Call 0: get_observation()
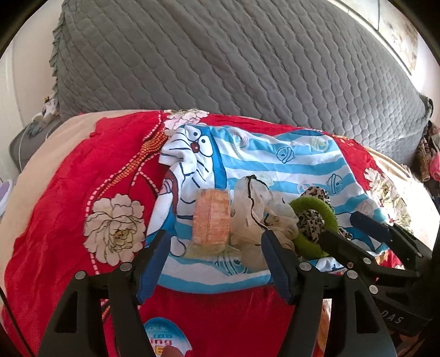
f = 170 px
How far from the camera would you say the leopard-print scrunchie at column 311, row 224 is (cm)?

17.5 cm

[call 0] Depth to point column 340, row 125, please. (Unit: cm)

48.6 cm

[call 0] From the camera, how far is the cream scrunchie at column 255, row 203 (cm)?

16.7 cm

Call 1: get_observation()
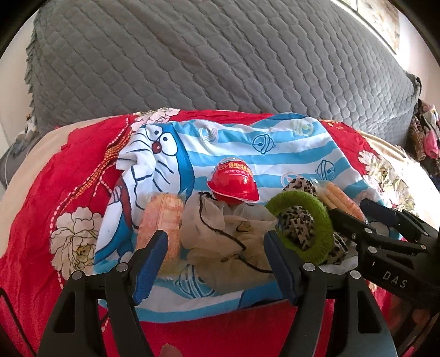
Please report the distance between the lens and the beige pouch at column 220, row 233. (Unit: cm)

11.8 cm

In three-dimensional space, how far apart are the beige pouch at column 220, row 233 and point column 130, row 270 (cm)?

6.7 cm

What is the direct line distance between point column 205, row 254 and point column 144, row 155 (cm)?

12.7 cm

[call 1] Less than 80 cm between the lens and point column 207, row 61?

yes

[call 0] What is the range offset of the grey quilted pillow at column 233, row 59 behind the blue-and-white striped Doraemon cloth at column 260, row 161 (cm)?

7.8 cm

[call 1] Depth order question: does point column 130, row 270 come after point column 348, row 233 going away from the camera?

no

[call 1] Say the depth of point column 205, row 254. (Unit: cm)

12.0 cm

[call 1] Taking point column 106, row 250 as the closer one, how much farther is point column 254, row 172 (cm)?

12.1 cm

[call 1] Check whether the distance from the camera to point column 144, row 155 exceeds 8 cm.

yes

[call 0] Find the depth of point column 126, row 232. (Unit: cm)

18.1 cm

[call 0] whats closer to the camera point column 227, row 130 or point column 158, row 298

point column 158, row 298

